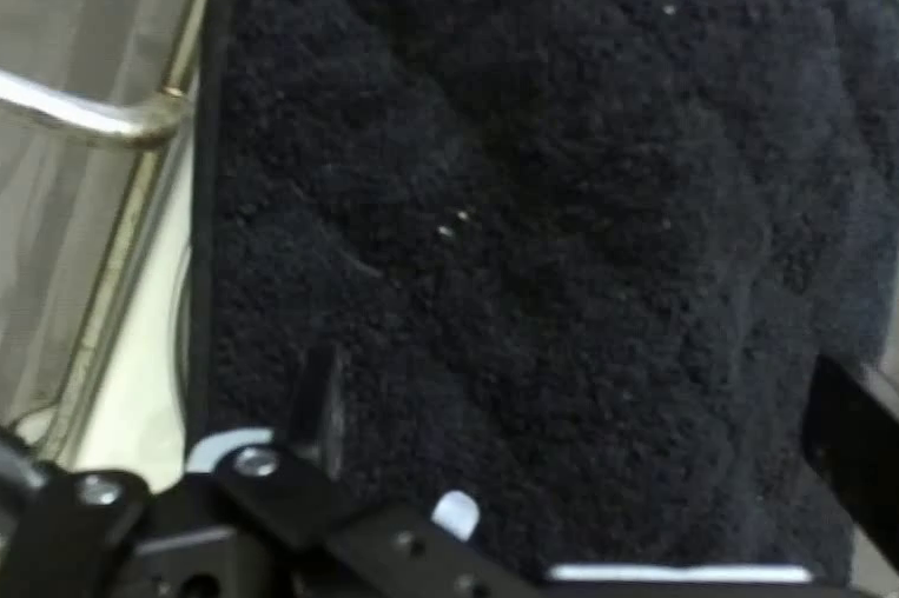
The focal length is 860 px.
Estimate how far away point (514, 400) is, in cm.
16.8
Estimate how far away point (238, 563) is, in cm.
11.4
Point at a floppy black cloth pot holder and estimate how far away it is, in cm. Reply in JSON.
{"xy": [561, 101], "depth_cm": 15.7}
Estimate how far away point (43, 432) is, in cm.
21.5
